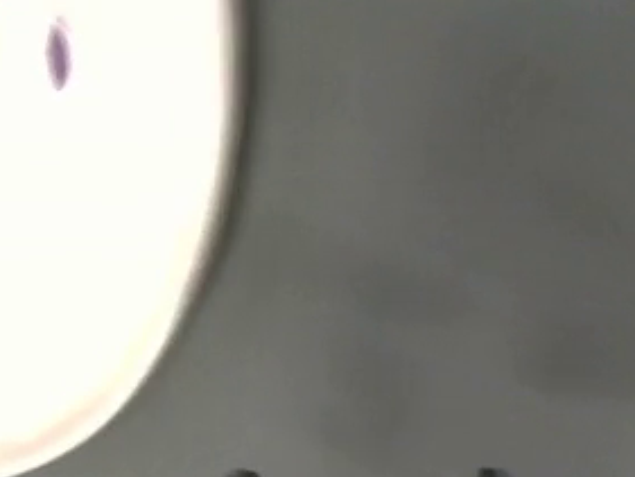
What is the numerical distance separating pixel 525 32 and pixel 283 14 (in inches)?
1.80

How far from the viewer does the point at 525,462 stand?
16.2cm

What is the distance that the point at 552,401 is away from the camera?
0.158 m

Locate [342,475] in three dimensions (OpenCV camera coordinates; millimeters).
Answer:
(5, 50, 181)

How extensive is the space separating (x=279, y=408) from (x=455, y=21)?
84mm

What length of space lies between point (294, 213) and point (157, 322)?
3.6cm

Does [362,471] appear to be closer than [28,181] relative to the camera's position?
Yes

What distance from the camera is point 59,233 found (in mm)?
198

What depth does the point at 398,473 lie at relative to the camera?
0.574 feet

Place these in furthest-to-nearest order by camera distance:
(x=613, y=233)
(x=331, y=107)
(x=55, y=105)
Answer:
(x=55, y=105), (x=331, y=107), (x=613, y=233)

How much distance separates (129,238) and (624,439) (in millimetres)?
106

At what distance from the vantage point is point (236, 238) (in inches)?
7.23

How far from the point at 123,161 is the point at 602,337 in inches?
3.96

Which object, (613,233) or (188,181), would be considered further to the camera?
(188,181)

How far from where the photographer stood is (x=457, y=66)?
158 millimetres

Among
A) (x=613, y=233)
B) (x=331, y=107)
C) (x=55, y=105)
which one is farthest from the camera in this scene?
(x=55, y=105)

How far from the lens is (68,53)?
0.617ft

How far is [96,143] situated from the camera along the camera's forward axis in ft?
0.619

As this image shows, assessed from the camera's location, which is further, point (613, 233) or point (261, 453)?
point (261, 453)

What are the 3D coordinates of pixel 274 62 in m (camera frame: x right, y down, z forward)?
(-0.008, -0.032, 0.174)

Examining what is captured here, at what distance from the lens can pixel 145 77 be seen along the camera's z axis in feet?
0.592

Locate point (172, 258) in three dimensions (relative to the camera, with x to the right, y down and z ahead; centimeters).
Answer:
(-2.9, 0.5, 18.2)
